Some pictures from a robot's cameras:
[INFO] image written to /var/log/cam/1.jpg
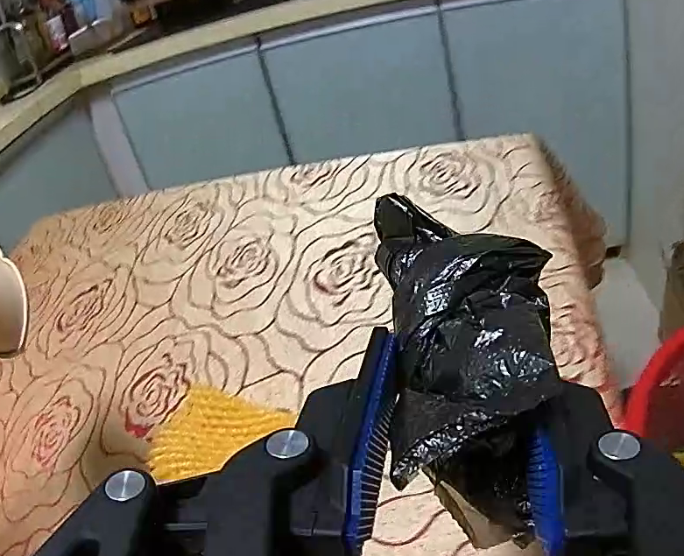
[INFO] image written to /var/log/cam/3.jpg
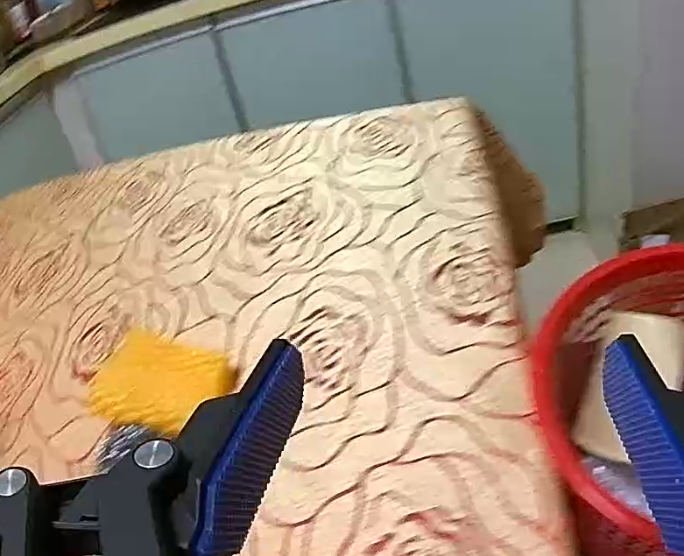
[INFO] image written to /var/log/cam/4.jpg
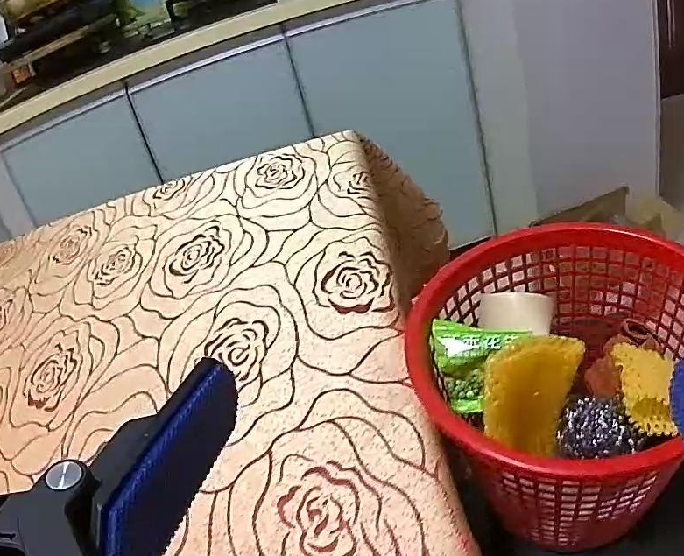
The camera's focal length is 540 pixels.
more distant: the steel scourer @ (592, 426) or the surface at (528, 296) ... The surface at (528, 296).
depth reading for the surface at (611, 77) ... 897 millimetres.
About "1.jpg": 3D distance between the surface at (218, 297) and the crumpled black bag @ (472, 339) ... 339 millimetres.
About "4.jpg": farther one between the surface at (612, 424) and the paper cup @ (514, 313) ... The paper cup @ (514, 313).
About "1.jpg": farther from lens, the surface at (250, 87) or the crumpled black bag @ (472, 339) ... The surface at (250, 87).
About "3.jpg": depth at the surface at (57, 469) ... 283 millimetres.
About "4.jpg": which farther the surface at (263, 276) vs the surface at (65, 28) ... The surface at (65, 28).
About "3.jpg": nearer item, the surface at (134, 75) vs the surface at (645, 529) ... The surface at (645, 529).
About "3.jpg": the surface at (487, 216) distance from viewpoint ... 362 millimetres.
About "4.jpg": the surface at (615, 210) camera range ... 1047 millimetres.
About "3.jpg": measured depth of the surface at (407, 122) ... 507 millimetres.
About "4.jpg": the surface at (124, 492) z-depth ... 77 millimetres.
